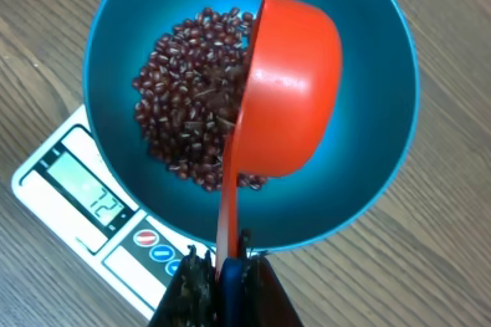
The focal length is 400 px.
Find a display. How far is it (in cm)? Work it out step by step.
Location: (68, 170)
Endpoints: (56, 160), (115, 216)
Size in pixels = sqrt((115 - 56)^2 + (216 - 160)^2) = 81 px
Physical size: about 5.2 cm
Distance from the camera = focal length * physical size / size in pixels = 400 * 5.2 / 81 = 25.7 cm
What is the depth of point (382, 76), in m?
0.23
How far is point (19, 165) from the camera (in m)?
0.27
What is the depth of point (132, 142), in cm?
22.4
